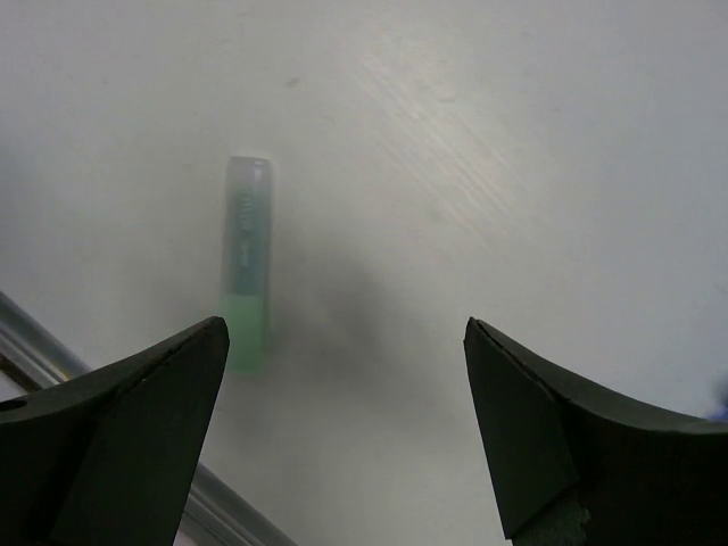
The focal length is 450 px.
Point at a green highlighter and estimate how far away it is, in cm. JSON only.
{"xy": [248, 193], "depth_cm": 23.2}
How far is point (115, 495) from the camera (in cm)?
8.4
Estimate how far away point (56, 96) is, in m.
0.229
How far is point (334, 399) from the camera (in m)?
0.264
